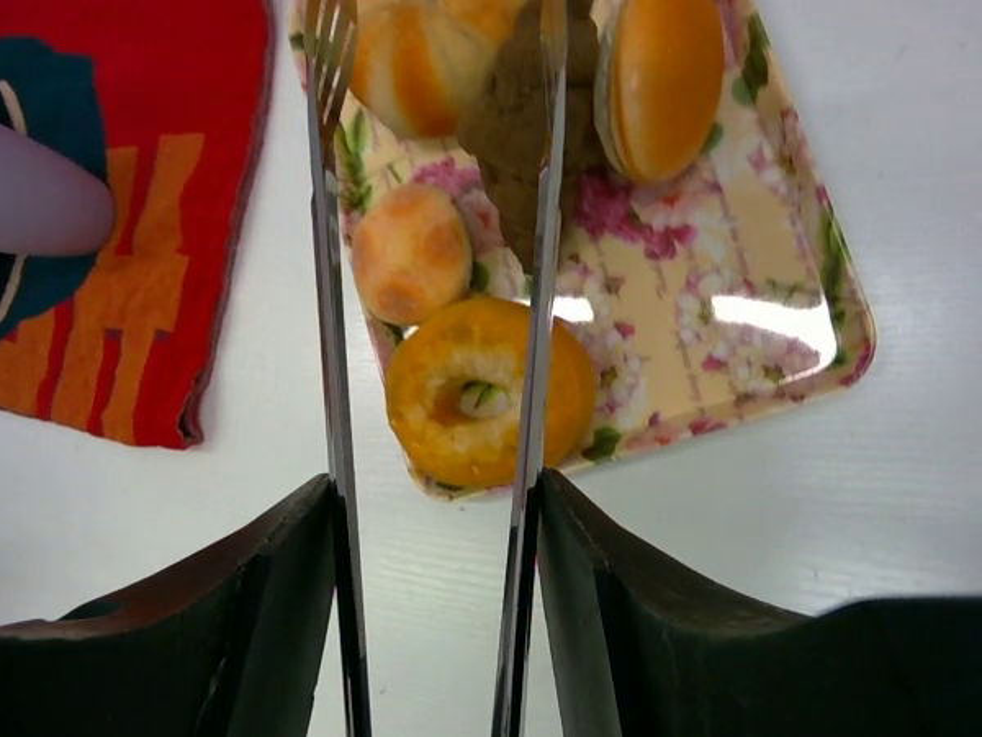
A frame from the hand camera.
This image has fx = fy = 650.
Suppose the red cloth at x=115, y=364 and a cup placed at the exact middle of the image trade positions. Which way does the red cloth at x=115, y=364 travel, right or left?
Right.
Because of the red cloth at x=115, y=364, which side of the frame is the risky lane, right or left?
Left.
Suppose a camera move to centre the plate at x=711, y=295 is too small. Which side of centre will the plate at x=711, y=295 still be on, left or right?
Right.
